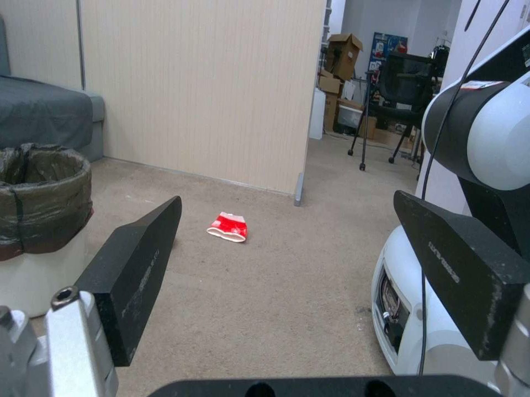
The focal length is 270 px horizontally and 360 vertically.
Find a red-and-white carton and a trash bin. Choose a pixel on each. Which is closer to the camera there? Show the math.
Red-and-white carton: at (227, 227), depth ≈ 110.9 cm
Trash bin: at (38, 215), depth ≈ 57.5 cm
Comparison: 57.5 < 110.9
Closer: trash bin
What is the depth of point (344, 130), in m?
4.14
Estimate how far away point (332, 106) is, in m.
4.05
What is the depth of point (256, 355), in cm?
65.3
